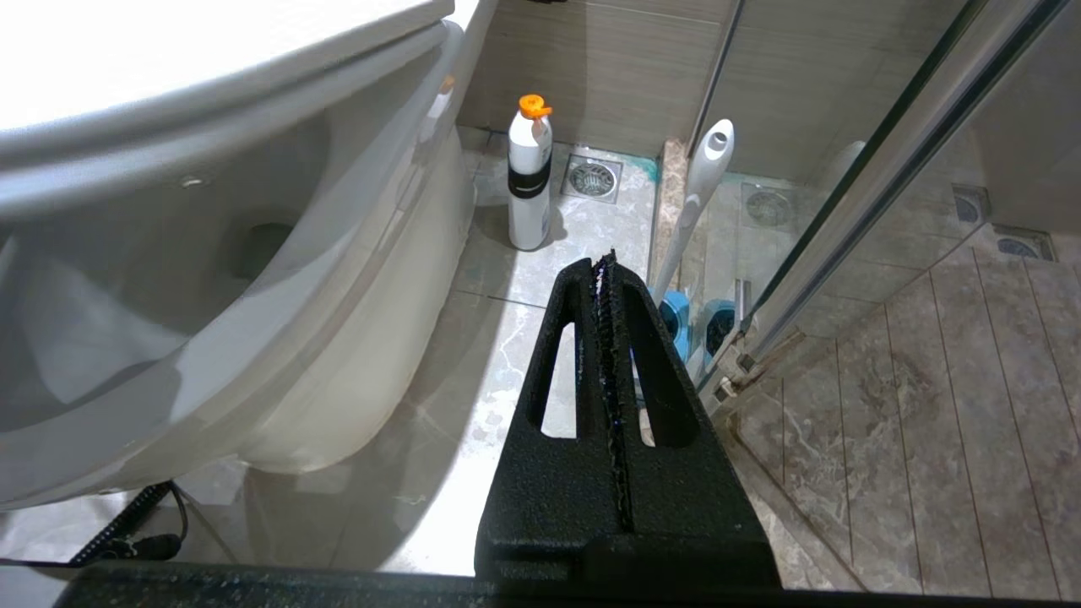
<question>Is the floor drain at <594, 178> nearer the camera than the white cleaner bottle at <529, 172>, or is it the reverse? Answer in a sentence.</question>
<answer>Looking at the floor drain at <594, 178> and the white cleaner bottle at <529, 172>, the camera sits closer to the white cleaner bottle.</answer>
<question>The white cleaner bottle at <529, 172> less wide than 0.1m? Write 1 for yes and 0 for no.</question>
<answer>1</answer>
